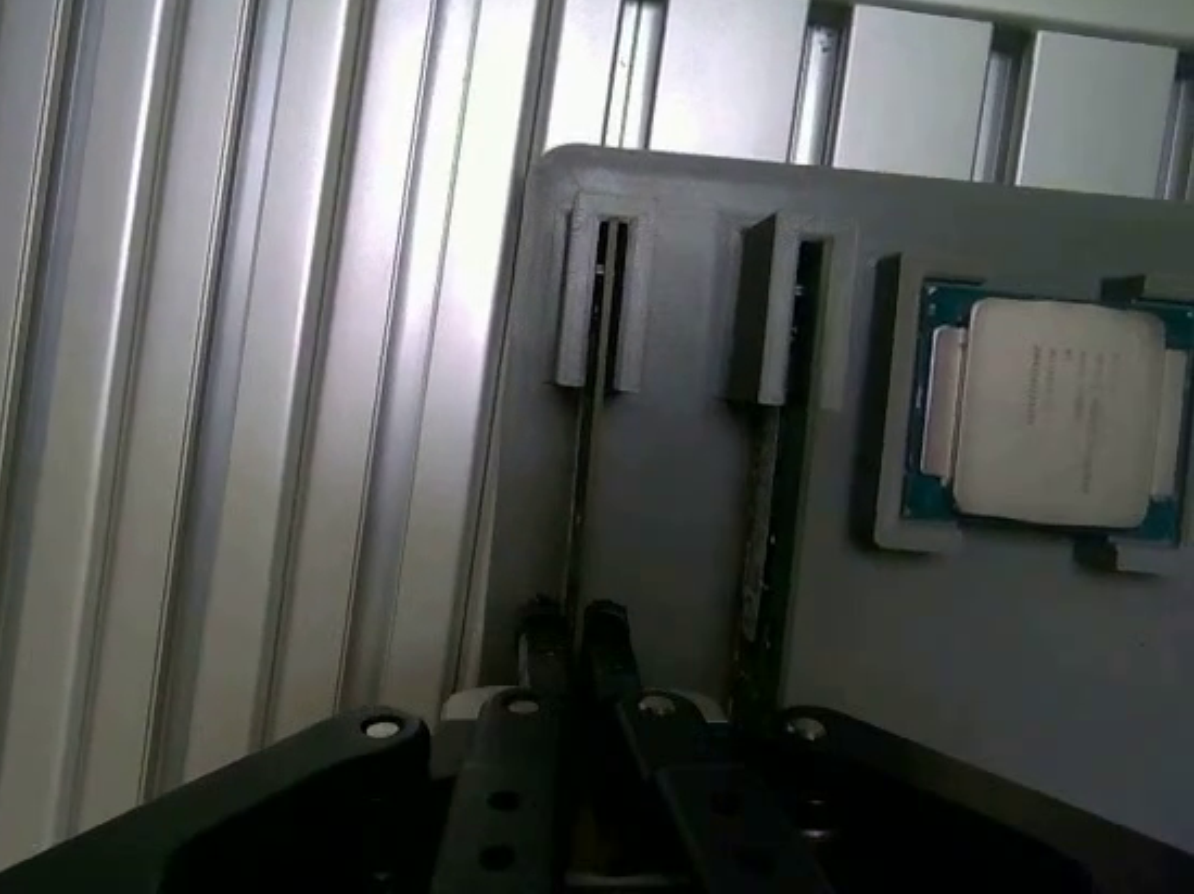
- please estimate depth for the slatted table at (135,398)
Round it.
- 19cm
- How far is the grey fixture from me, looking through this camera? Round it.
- 18cm
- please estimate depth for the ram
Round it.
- 18cm
